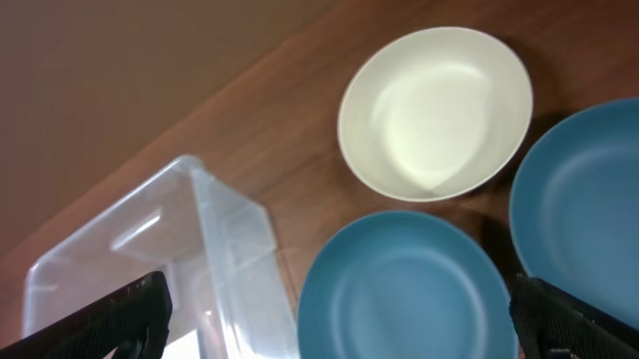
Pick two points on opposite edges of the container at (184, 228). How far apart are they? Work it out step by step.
Actual size ≈ 27.3 cm
Edges: (41, 257), (274, 257)
Size in pixels = 274 - 41 = 233 px
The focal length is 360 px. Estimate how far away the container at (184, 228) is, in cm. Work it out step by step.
Distance = focal length × actual size / size in pixels = 360 × 27.3 / 233 = 42.2 cm
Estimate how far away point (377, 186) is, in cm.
38.6
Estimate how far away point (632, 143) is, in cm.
31.9
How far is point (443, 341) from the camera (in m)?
0.336
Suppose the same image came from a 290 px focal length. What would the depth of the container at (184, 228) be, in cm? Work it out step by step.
Distance = focal length × actual size / size in pixels = 290 × 27.3 / 233 = 34.0 cm
